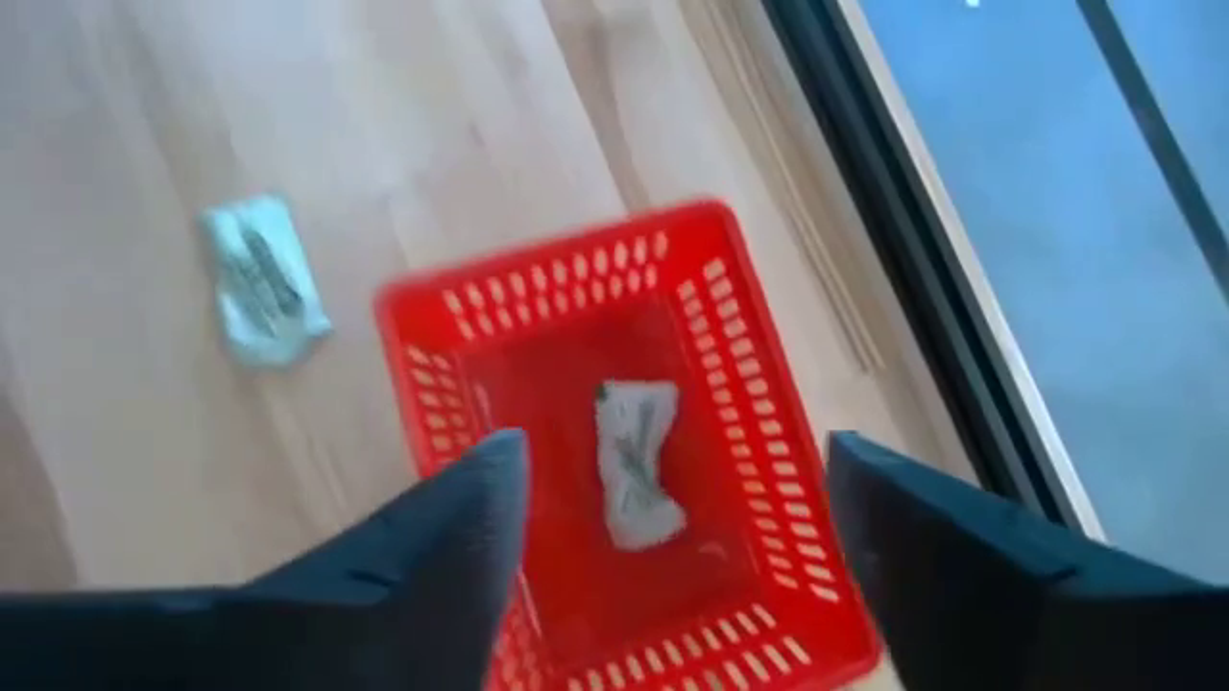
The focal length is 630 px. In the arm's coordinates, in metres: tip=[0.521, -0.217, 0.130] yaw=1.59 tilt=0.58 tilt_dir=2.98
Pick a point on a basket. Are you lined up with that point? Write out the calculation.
Basket: pixel (722, 611)
Where the gripper would land: (615, 466)
Error right in the image ~ 0.040 m
Error up in the image ~ -0.051 m
Image right, in the arm's axes = (cos(yaw), sin(yaw)) = (cos(1.59), sin(1.59)) = (-0.019, 1.000)
Image up, in the arm's axes = (-sin(yaw), cos(yaw)) = (-1.000, -0.019)
Move = error right * image right + error up * image up = 0.040 * (-0.019, 1.000) + (-0.051) * (-1.000, -0.019) = (0.050, 0.041) m
Goal = tip + move = (0.521, -0.217) + (0.050, 0.041) = (0.571, -0.176) m
Distance to move = sqrt(0.050**2 + 0.041**2) = 0.065 m
Lined up (within 0.02 m)? 0.065 >= 0.02, so no
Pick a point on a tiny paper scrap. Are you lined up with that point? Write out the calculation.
Tiny paper scrap: pixel (271, 313)
Where the gripper would land: (615, 466)
Error right in the image ~ -0.123 m
Error up in the image ~ 0.053 m
Image right, in the arm's axes = (cos(yaw), sin(yaw)) = (cos(1.59), sin(1.59)) = (-0.019, 1.000)
Image up, in the arm's axes = (-sin(yaw), cos(yaw)) = (-1.000, -0.019)
Move = error right * image right + error up * image up = -0.123 * (-0.019, 1.000) + 0.053 * (-1.000, -0.019) = (-0.051, -0.124) m
Goal = tip + move = (0.521, -0.217) + (-0.051, -0.124) = (0.470, -0.341) m
Distance to move = sqrt((-0.051)**2 + (-0.124)**2) = 0.134 m
Lined up (within 0.02 m)? 0.134 >= 0.02, so no
